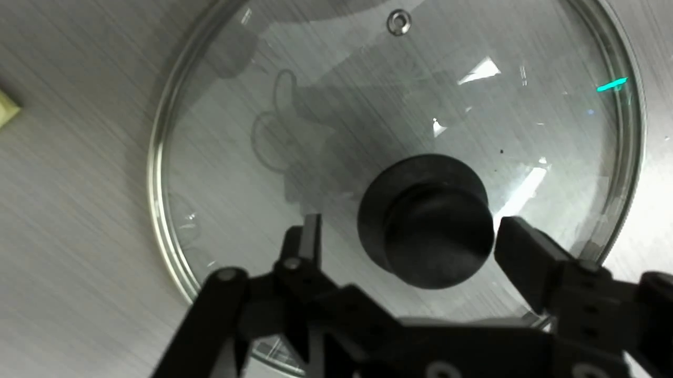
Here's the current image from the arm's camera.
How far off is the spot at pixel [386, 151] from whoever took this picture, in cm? 19.5cm
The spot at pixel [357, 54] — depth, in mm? 178mm
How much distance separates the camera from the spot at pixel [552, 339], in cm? 8.9cm
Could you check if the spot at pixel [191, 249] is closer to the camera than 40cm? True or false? true
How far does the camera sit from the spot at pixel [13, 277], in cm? 19.8cm
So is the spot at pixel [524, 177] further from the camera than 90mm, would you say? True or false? true
